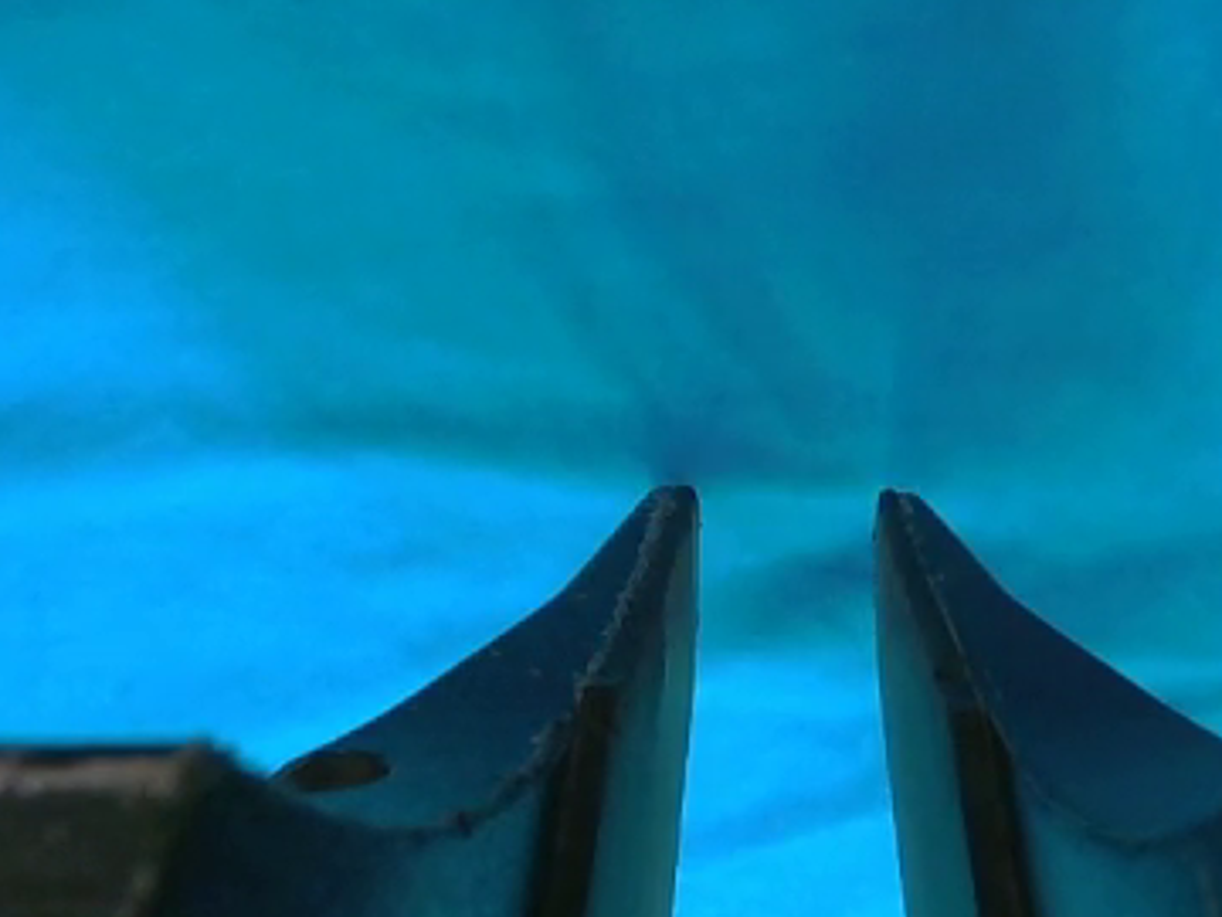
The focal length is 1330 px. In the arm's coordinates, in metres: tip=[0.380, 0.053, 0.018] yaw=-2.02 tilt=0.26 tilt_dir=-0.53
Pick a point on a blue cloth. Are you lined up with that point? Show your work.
Blue cloth: pixel (945, 11)
Spot straight below the gripper: (781, 477)
Gap right in the image ≈ 0.016 m
Gap up in the image ≈ 0.057 m
Image right, in the arm's axes = (cos(yaw), sin(yaw)) = (cos(-2.02), sin(-2.02)) = (-0.434, -0.901)
Image up, in the arm's axes = (-sin(yaw), cos(yaw)) = (0.901, -0.434)
Move = gap right · image right + gap up · image up = 0.016 · (-0.434, -0.901) + 0.057 · (0.901, -0.434) = (0.044, -0.039) m
New position = tip + move = (0.380, 0.053) + (0.044, -0.039) = (0.424, 0.014) m
Length of the move = √(0.044² + (-0.039)²) = 0.059 m
Lined up (within 0.02 m)? 0.059 ≥ 0.02, so no
